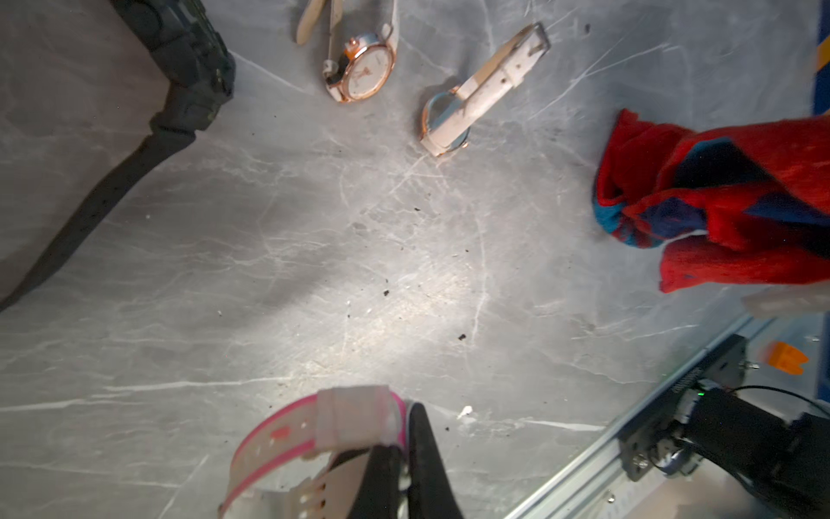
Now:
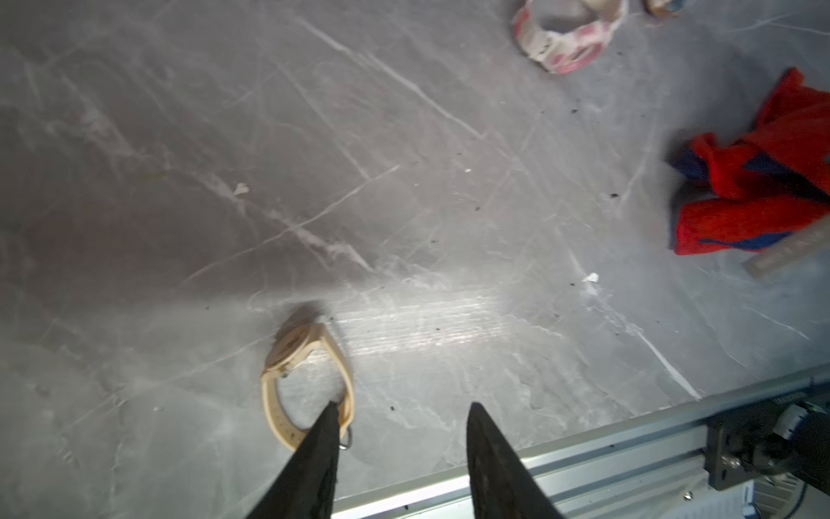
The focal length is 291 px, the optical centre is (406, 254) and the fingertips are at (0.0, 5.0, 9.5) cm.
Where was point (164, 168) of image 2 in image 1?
out of view
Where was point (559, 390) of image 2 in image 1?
[466, 505]
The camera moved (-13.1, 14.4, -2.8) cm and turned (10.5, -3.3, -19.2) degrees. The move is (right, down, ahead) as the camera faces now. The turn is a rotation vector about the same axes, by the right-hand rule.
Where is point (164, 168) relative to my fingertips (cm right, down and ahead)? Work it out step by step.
Match in image 1: out of view, so can't triangulate
Depth by eye ~ 15.2 cm
Right of the camera ~ -12.6 cm
Down from the camera ~ -4.3 cm
Offset = (right, down, depth) - fingertips = (-12.6, -4.3, 15.2) - (0.0, 5.0, 9.5) = (-12.6, -9.3, 5.7) cm
Between the fingers? no
